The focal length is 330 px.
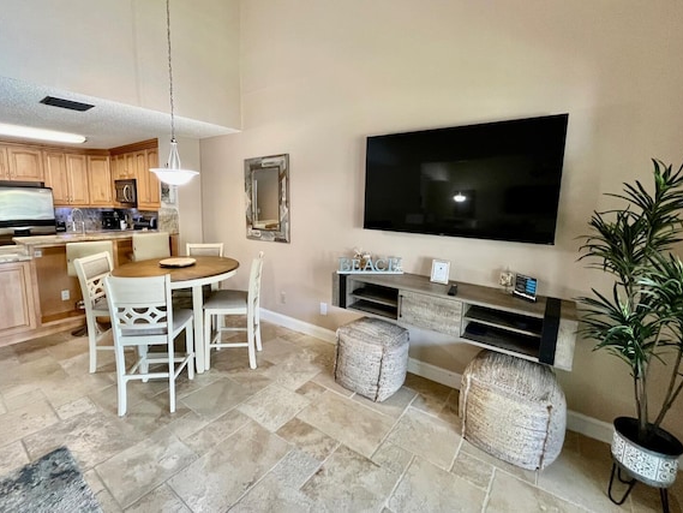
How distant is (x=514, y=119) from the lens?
2.22 meters

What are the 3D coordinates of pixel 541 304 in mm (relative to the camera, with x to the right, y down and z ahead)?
(1254, 301, 2074)

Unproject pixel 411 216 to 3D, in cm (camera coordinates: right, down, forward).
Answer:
(56, -32, 266)

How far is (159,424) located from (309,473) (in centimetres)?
110

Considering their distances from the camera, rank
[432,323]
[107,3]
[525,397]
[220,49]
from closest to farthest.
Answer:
1. [525,397]
2. [432,323]
3. [107,3]
4. [220,49]

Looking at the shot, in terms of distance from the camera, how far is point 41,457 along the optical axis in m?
1.84

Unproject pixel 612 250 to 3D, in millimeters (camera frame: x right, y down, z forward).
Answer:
(1418, -31, 1741)

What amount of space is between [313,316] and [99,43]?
316 centimetres

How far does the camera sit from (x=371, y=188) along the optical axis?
9.28 feet

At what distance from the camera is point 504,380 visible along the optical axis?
1.97 m

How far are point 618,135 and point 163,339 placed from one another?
3.19m

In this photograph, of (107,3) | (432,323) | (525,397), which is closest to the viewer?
(525,397)

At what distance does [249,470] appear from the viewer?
181cm

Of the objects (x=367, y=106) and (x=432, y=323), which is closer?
(x=432, y=323)

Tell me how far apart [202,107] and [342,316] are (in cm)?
273

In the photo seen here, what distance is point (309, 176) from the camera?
340 centimetres

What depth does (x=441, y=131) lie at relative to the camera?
7.99ft

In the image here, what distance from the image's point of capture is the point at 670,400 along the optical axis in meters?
1.64

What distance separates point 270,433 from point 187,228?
11.0ft

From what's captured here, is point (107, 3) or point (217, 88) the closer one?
point (107, 3)

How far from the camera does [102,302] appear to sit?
2826mm

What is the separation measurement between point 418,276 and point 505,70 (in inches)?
62.4
